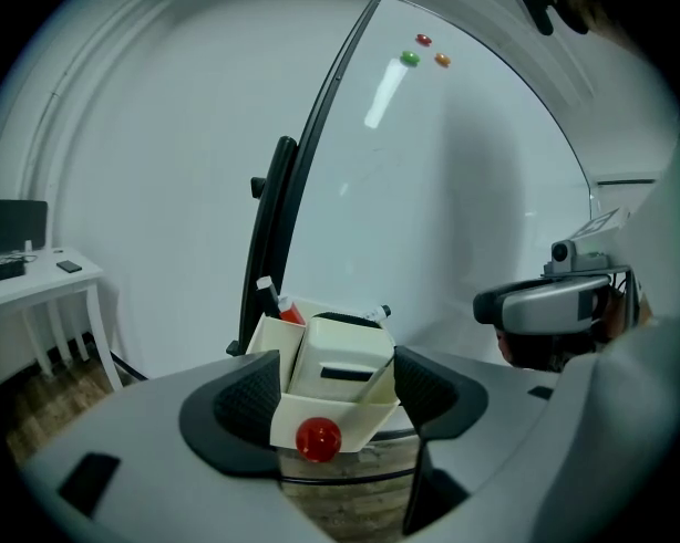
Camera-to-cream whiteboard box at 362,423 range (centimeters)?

around 10.3cm

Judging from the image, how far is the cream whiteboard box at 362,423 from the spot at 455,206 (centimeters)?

around 25.9cm

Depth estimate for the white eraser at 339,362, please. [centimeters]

around 8.4cm

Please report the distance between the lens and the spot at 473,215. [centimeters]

around 19.3cm

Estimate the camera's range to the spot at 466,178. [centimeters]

around 18.3cm

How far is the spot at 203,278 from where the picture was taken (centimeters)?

around 17.0cm

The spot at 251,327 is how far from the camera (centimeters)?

around 17.4cm

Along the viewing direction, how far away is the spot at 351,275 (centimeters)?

around 19.0cm

